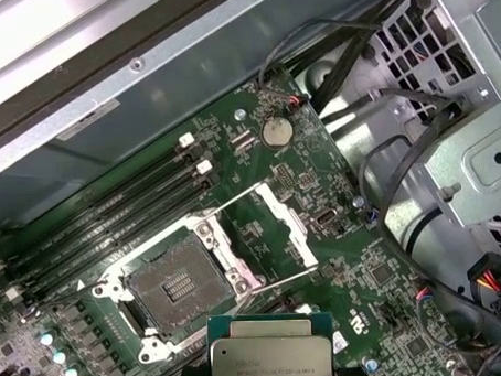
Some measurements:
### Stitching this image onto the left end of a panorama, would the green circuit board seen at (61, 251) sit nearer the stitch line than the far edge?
no

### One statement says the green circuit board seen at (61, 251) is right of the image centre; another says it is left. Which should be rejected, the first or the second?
the first

